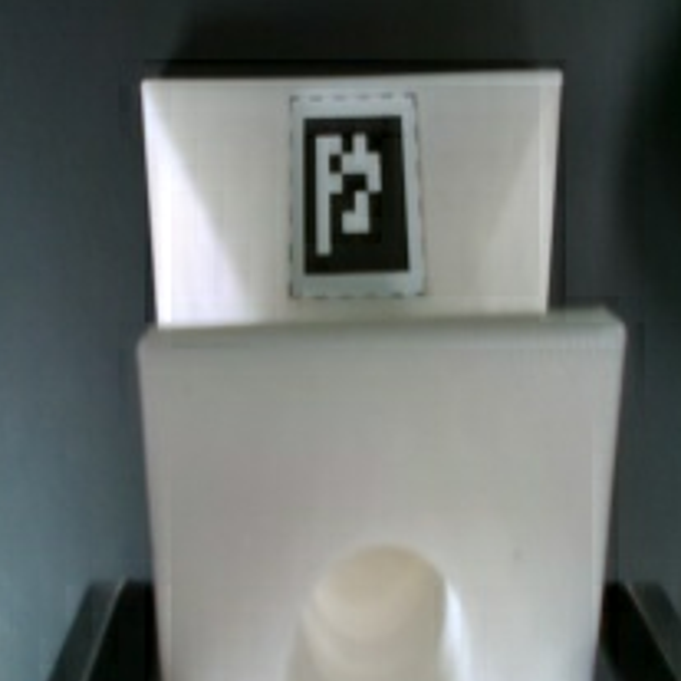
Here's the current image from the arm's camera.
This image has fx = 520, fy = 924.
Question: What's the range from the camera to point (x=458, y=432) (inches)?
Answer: 2.6 inches

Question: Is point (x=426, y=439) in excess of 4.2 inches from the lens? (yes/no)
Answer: No

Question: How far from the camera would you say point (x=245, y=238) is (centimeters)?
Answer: 9.1 centimeters

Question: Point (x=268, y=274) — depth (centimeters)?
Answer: 9.1 centimeters

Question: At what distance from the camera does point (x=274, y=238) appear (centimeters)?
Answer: 9.1 centimeters

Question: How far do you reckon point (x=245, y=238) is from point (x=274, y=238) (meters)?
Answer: 0.005 meters

